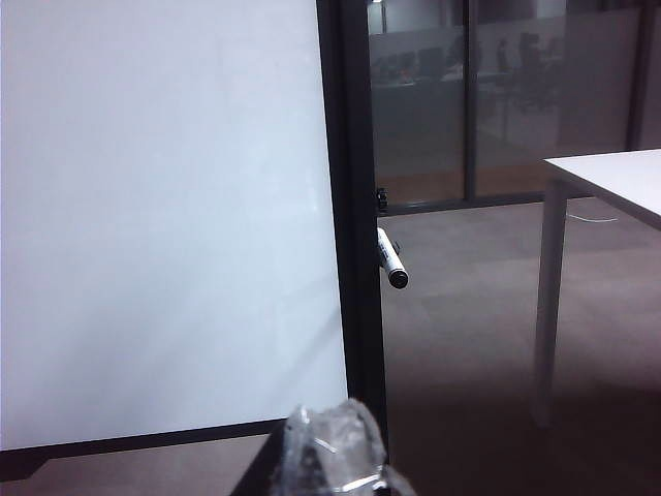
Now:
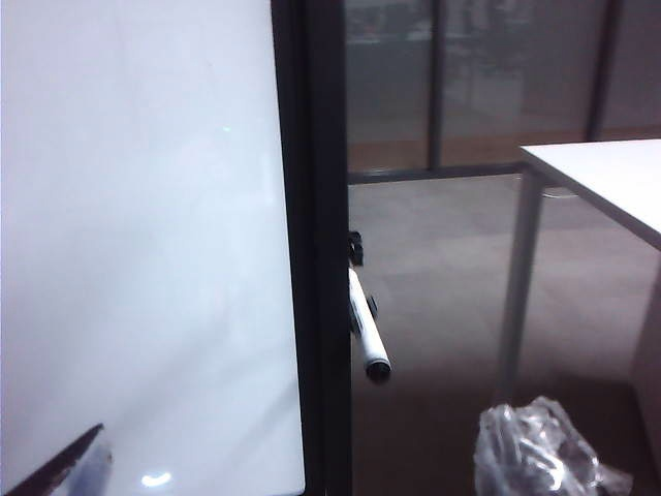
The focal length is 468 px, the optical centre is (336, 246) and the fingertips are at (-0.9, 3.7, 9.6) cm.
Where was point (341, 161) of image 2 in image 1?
[368, 134]
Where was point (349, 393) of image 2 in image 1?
[380, 308]
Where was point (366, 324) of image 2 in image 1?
[391, 255]
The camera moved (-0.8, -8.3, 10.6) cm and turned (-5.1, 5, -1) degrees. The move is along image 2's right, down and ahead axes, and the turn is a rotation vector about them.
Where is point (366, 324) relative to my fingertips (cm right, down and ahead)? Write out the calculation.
In image 1: (391, 255)
Lens distortion: small
With the camera's turn undone = (391, 255) rotated by (5.1, -5, 1) degrees = (350, 214)
Disparity in y = 214 - 324 = -110 px
Pixels from centre = 214 - 246 = -32 px
Depth = (focal length · move down - pixels from centre · move ahead) / disparity = (468 · (-8.3) - (-32) · 10.6) / (-110) = (-3884.4 - (-339.2)) / (-110) = -3545.2 / (-110) = 32.2 cm
Right of the camera = (x - centre x) · depth / focal length = (366 - 336) · 32.2 / 468 = 2.1 cm
Down from the camera = (y - centre y) · depth / focal length = (324 - 246) · 32.2 / 468 = 5.4 cm
From the fingertips = (right, down, depth) - fingertips = (2.1, 5.4, 32.2) - (-0.9, 3.7, 9.6) = (3.0, 1.7, 22.6) cm
Between the fingers? no
